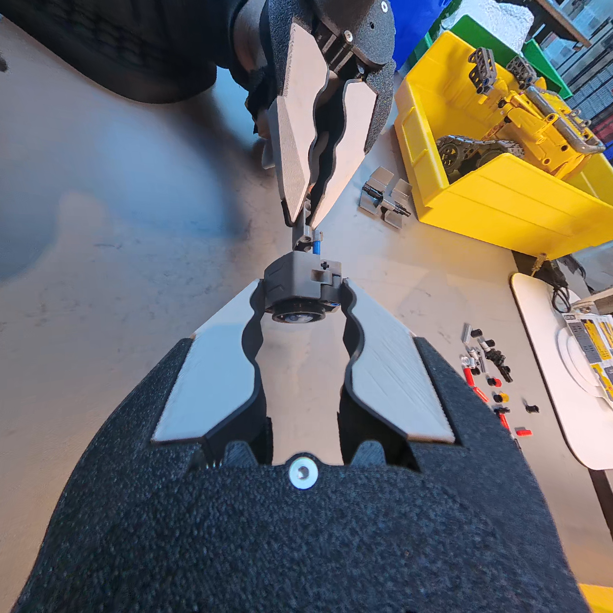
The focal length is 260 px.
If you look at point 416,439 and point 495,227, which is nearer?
point 416,439

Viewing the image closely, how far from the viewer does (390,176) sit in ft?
0.954

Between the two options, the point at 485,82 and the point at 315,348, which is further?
the point at 485,82

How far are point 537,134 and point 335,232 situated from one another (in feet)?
0.799

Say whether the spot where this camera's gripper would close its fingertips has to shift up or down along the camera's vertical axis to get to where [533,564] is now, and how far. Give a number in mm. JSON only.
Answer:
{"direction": "down", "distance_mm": 58}

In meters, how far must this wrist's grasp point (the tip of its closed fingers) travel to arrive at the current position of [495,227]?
0.299

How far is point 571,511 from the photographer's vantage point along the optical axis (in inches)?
8.97

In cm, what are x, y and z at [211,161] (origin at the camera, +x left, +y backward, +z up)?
(8.3, -22.5, 12.7)

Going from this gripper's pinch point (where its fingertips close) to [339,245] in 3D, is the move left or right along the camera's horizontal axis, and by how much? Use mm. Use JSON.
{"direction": "right", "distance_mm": 31}

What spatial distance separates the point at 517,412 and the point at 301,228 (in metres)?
0.275

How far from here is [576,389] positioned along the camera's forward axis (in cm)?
29.5

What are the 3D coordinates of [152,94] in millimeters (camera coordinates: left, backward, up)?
(132, -220, 181)

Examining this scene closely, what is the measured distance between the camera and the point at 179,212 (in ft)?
0.640

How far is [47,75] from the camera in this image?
19.6 centimetres

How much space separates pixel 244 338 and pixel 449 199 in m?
0.279

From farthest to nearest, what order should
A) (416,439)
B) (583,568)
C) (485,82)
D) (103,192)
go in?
(485,82)
(583,568)
(103,192)
(416,439)

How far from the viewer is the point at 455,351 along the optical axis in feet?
0.824

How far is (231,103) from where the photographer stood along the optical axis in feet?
0.866

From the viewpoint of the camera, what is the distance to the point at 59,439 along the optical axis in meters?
0.124

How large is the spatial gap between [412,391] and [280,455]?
0.118 meters

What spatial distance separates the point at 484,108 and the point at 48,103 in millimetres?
500

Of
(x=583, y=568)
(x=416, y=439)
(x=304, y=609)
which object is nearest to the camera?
(x=304, y=609)

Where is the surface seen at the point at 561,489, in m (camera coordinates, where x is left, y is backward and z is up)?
(-0.233, -0.234, -0.167)

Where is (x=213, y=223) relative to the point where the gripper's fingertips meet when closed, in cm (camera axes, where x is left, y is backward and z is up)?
(7.4, -5.0, 5.1)

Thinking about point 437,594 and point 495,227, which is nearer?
point 437,594

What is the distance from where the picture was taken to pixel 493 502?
0.051 m

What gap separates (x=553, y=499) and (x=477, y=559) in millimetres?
294
